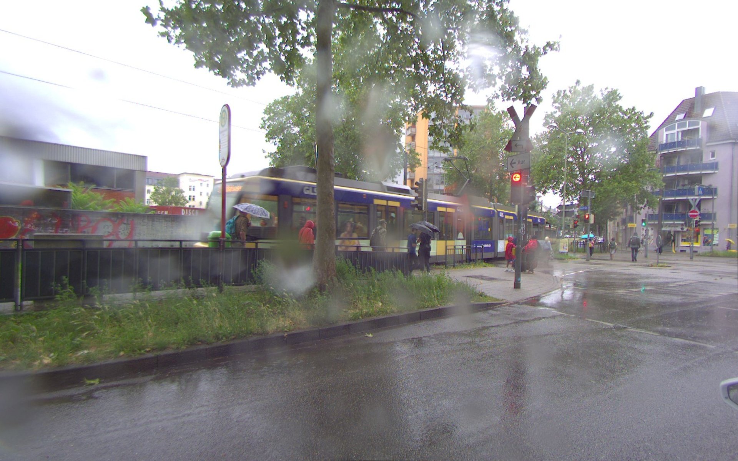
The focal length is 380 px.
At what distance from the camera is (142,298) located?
19.1 feet

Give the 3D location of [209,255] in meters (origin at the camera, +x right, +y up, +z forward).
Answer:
(-3.10, -0.40, 7.23)

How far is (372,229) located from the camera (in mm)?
11132

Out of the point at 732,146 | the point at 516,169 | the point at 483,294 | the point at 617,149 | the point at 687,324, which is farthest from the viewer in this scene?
the point at 732,146

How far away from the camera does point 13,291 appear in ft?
17.8

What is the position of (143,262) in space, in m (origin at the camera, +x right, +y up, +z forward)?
(-3.89, -0.49, 6.45)

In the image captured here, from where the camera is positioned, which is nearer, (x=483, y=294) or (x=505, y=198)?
(x=483, y=294)

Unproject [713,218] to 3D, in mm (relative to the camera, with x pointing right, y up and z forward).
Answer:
(38299, 1549, 42391)

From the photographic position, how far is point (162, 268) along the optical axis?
21.8ft

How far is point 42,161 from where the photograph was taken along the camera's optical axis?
17.9 metres

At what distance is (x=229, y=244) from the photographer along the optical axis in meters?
8.23

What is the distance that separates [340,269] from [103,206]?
544 inches

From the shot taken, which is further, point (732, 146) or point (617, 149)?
point (732, 146)

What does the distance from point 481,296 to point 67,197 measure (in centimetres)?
1511

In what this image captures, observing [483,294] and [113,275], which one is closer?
[113,275]

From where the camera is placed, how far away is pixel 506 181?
35.4ft

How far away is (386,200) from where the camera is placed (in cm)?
1463

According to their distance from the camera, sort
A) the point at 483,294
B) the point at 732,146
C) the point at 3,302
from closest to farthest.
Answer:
the point at 3,302 < the point at 483,294 < the point at 732,146

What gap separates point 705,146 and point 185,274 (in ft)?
183

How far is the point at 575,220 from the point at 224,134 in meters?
36.2

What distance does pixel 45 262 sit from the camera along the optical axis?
5.58 meters

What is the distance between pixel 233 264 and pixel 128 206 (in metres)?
11.9

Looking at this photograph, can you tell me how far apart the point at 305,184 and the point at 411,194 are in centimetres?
557
